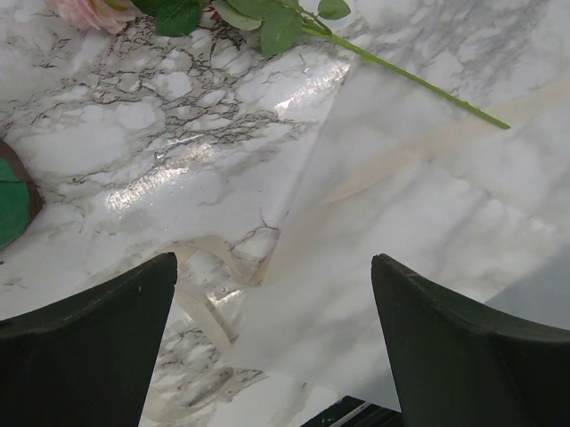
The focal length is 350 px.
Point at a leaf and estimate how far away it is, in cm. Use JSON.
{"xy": [281, 28], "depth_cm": 28.2}
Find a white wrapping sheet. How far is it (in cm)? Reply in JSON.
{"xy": [412, 181], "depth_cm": 36.3}
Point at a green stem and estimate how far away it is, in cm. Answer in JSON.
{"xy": [313, 31], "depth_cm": 30.2}
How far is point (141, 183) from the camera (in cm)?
30.8
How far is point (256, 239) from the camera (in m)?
0.336
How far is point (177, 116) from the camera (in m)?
0.307
